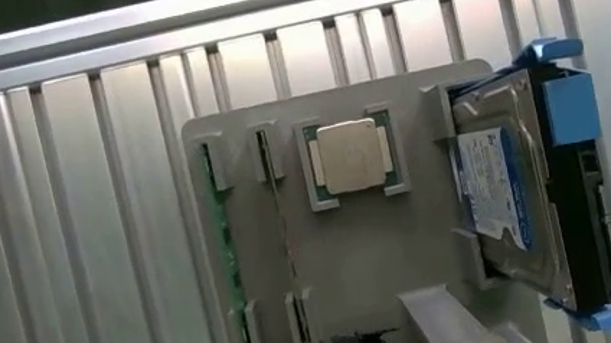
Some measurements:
[request] Set the gripper width for the square silver processor at pixel [352, 159]: how wide is it?
[reply] about 4.7 centimeters
